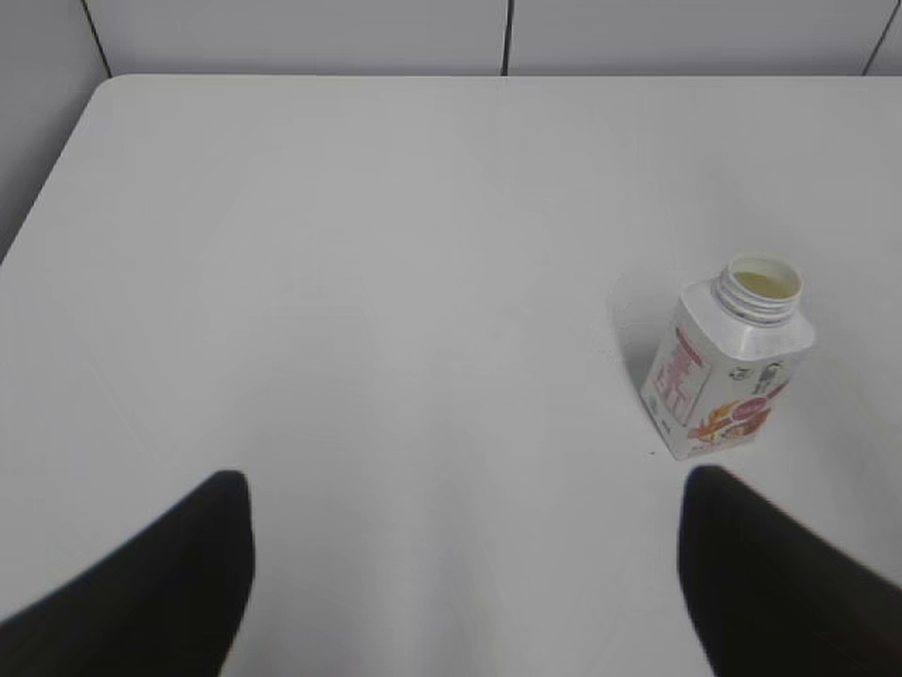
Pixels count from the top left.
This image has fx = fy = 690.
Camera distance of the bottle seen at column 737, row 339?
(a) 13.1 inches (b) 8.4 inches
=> (a)
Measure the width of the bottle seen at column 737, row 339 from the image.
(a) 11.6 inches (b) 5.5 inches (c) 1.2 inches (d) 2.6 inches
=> (d)
